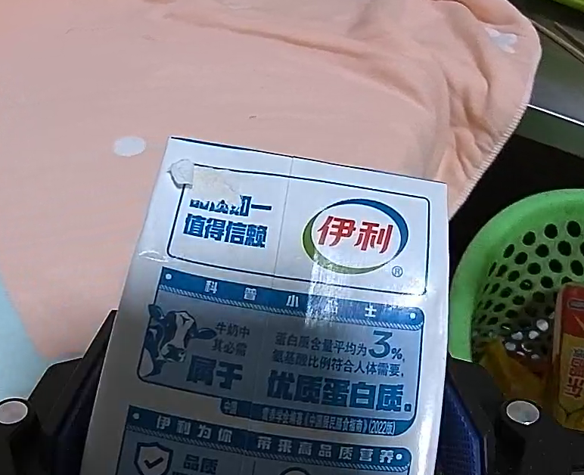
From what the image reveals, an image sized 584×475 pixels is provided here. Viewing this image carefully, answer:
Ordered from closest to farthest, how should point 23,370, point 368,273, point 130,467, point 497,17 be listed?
point 130,467 → point 368,273 → point 23,370 → point 497,17

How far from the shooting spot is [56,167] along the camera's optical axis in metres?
0.253

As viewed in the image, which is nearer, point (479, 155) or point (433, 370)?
point (433, 370)

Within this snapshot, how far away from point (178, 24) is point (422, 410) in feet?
1.224

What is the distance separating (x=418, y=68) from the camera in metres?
0.305

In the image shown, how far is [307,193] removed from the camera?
4.31 inches

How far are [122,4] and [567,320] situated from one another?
490 millimetres

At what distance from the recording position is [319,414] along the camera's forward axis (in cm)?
8.8

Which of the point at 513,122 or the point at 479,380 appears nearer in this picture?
the point at 479,380

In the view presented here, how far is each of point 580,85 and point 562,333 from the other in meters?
0.217

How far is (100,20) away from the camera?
0.385 m

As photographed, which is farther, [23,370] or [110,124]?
[110,124]

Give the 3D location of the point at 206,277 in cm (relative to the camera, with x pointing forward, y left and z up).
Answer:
(9.9, 1.8, -0.9)

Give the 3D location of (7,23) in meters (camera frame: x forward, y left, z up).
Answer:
(0.375, 0.289, 0.214)

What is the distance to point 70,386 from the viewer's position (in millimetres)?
88

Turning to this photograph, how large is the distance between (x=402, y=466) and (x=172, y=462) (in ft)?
0.147

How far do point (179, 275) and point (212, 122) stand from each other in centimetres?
19.7

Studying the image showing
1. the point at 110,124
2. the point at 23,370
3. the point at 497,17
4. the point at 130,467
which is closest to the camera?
the point at 130,467

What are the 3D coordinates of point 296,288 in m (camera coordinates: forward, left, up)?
(0.100, -0.001, -0.011)

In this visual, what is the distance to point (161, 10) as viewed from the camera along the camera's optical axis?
0.386 meters

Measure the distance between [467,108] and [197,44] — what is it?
21.6 cm

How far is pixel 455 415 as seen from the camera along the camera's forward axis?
8.7 centimetres

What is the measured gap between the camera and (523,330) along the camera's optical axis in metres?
0.395
